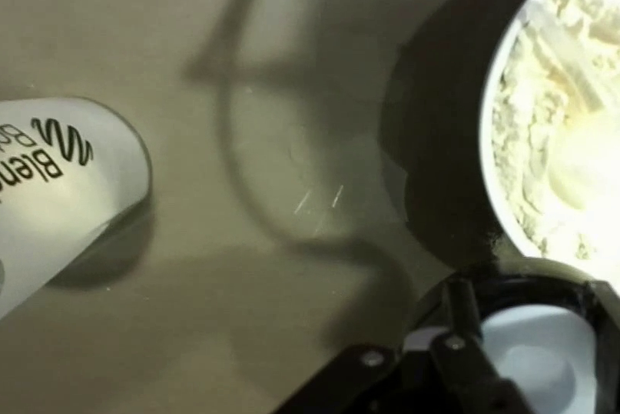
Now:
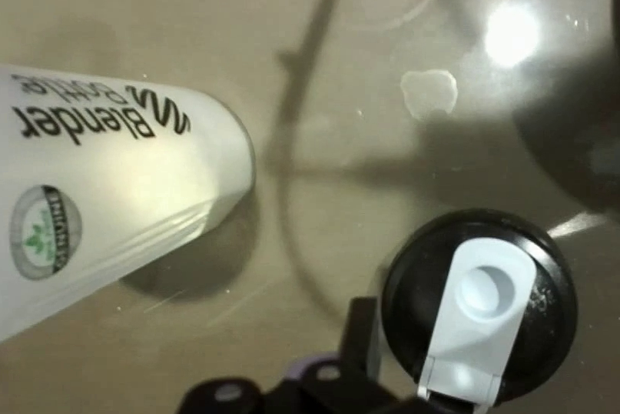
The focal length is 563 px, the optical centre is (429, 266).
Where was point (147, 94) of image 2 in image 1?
[51, 126]
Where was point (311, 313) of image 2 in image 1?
[197, 303]
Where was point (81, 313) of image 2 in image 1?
out of view
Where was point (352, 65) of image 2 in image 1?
[247, 99]
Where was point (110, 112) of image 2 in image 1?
[22, 160]
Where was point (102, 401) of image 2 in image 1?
out of view
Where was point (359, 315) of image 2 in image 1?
on the gripper
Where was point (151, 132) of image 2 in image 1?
[59, 171]
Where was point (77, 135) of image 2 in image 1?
out of view
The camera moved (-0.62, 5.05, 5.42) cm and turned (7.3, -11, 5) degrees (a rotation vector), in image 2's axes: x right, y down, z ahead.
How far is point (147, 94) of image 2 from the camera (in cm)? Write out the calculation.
Same point in image 1: (51, 126)
Lens distortion: small
Corrected for the turn = (51, 126) rotated by (-7.3, 11, -5) degrees = (190, 235)
Disparity in y = 235 − 94 = 141 px
Pixels from centre = 235 − 266 = -31 px
Depth = (focal length × move down − pixels from centre × move ahead) ÷ disparity = (563 × 5.05 − (-31) × 5.42) ÷ 141 = (2843.15 − (-168.02)) ÷ 141 = 3011.17 ÷ 141 = 21.4 cm
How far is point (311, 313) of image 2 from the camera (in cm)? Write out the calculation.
Same point in image 1: (197, 303)
Lens distortion: small
Corrected for the turn = (197, 303) rotated by (-7.3, 11, -5) degrees = (319, 387)
Disparity in y = 387 − 313 = 74 px
Pixels from centre = 387 − 266 = 121 px
Depth = (focal length × move down − pixels from centre × move ahead) ÷ disparity = (563 × 5.05 − 121 × 5.42) ÷ 74 = (2843.15 − 655.82) ÷ 74 = 2187.33 ÷ 74 = 29.6 cm
